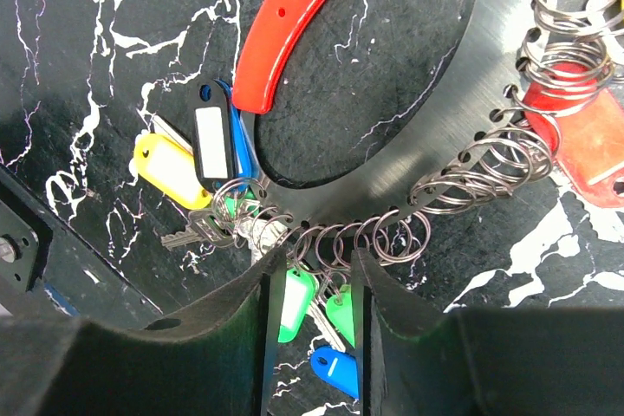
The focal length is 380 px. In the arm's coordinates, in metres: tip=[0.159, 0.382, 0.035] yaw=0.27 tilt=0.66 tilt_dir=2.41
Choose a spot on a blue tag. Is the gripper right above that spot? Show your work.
Blue tag: pixel (334, 364)
Spot straight below the gripper: (330, 242)
Gap right in the image ≈ 0.000 m
Gap up in the image ≈ -0.068 m
Image right, in the arm's axes = (cos(yaw), sin(yaw)) = (cos(0.27), sin(0.27)) = (0.964, 0.267)
Image up, in the arm's axes = (-sin(yaw), cos(yaw)) = (-0.267, 0.964)
Move = gap right · image right + gap up · image up = 0.000 · (0.964, 0.267) + (-0.068) · (-0.267, 0.964) = (0.018, -0.066) m
Target = tip + move = (0.159, 0.382) + (0.018, -0.066) = (0.177, 0.316) m
Distance to move = √(0.018² + (-0.066)²) = 0.068 m
Lined up (within 0.02 m)? 0.068 ≥ 0.02, so no
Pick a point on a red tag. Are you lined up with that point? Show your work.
Red tag: pixel (607, 156)
Spot straight below the gripper: (330, 242)
Gap right in the image ≈ 0.092 m
Gap up in the image ≈ 0.044 m
Image right, in the arm's axes = (cos(yaw), sin(yaw)) = (cos(0.27), sin(0.27)) = (0.964, 0.267)
Image up, in the arm's axes = (-sin(yaw), cos(yaw)) = (-0.267, 0.964)
Move = gap right · image right + gap up · image up = 0.092 · (0.964, 0.267) + 0.044 · (-0.267, 0.964) = (0.077, 0.067) m
Target = tip + move = (0.159, 0.382) + (0.077, 0.067) = (0.236, 0.449) m
Distance to move = √(0.077² + 0.067²) = 0.102 m
Lined up (within 0.02 m)? 0.102 ≥ 0.02, so no
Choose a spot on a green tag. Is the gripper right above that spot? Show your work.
Green tag: pixel (301, 282)
Spot straight below the gripper: (330, 242)
Gap right in the image ≈ -0.014 m
Gap up in the image ≈ -0.022 m
Image right, in the arm's axes = (cos(yaw), sin(yaw)) = (cos(0.27), sin(0.27)) = (0.964, 0.267)
Image up, in the arm's axes = (-sin(yaw), cos(yaw)) = (-0.267, 0.964)
Move = gap right · image right + gap up · image up = -0.014 · (0.964, 0.267) + (-0.022) · (-0.267, 0.964) = (-0.008, -0.025) m
Target = tip + move = (0.159, 0.382) + (-0.008, -0.025) = (0.151, 0.357) m
Distance to move = √((-0.008)² + (-0.025)²) = 0.026 m
Lined up (within 0.02 m)? 0.026 ≥ 0.02, so no
